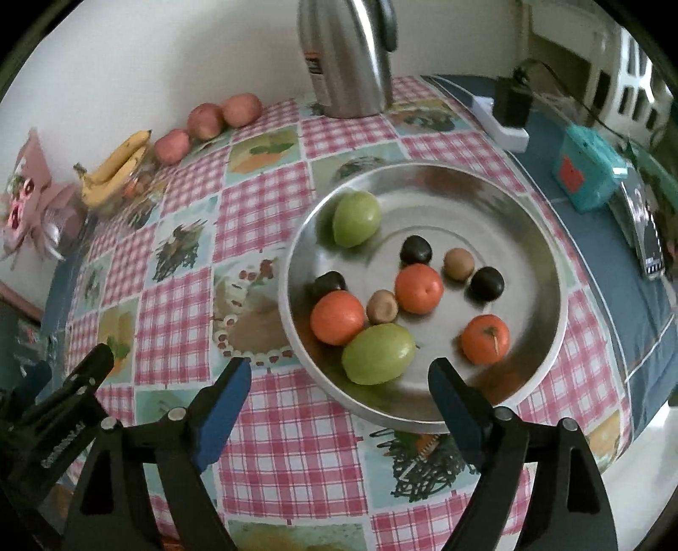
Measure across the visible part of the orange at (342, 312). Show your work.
Physical size ≈ 3.9 cm
Opposite edges: (317, 338), (357, 298)
Apparent size = √((357 - 317)² + (338 - 298)²) = 57 px
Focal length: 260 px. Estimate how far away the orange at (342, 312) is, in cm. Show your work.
Depth = focal length · physical size / apparent size = 260 · 3.9 / 57 = 17.8 cm
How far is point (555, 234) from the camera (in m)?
0.20
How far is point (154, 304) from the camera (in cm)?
26.0
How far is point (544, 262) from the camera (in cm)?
16.9
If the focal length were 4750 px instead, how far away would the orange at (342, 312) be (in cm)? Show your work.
Depth = focal length · physical size / apparent size = 4750 · 3.9 / 57 = 325.0 cm
